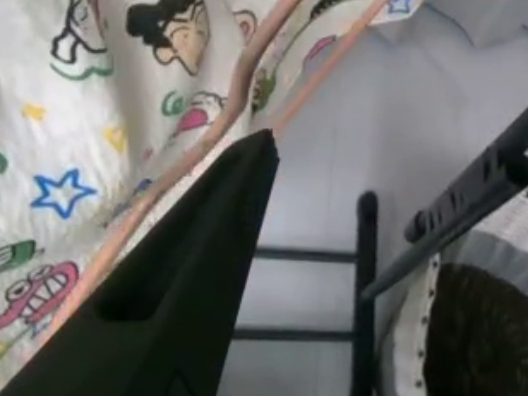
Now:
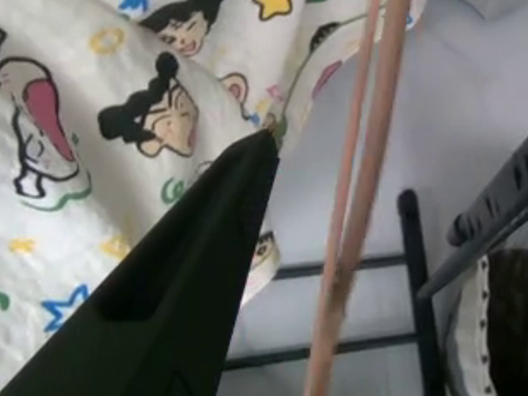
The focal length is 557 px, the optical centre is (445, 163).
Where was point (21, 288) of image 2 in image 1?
[20, 157]
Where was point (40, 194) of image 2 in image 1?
[70, 60]
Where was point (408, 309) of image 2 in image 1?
[350, 307]
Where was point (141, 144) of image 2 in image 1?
[157, 50]
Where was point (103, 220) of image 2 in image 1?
[114, 105]
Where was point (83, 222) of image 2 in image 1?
[96, 101]
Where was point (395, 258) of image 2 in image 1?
[346, 255]
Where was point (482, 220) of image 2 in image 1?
[443, 213]
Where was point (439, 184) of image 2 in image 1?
[401, 190]
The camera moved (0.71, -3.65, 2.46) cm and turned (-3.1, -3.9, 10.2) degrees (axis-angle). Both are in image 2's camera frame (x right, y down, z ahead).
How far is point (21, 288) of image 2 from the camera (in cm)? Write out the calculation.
Match in image 1: (20, 157)
Lens distortion: too large to triangulate
Depth ≈ 21.2 cm
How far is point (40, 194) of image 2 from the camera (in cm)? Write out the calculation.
Match in image 1: (70, 60)
Lens distortion: too large to triangulate
Depth ≈ 18.7 cm
